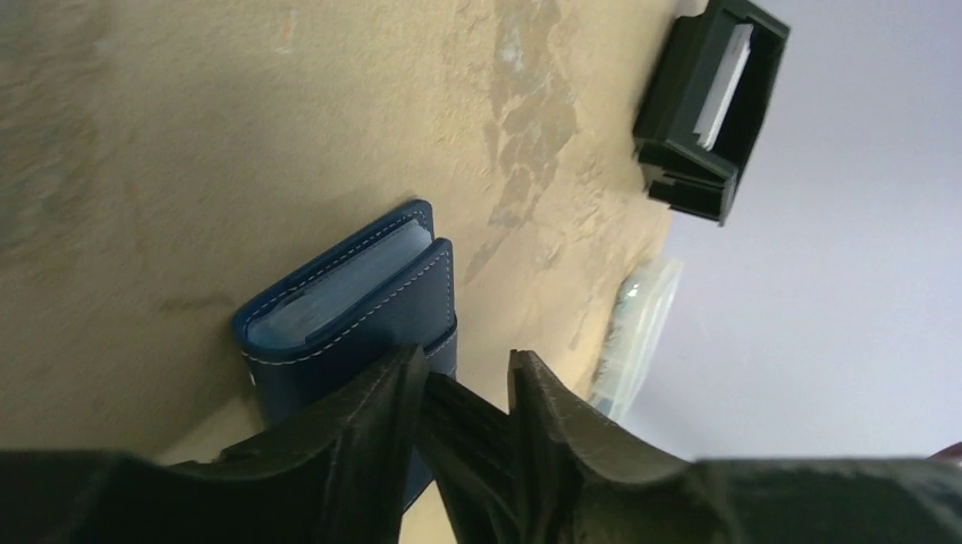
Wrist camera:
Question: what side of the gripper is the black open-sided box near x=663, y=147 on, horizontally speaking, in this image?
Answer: Right

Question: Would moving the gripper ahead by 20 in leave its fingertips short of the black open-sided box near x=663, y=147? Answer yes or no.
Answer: No

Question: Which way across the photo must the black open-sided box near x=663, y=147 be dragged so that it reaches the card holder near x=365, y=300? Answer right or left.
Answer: Left

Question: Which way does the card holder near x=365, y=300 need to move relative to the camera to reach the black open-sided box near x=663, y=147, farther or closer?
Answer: Farther

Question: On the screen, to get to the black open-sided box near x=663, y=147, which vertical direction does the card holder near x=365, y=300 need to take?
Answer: Up

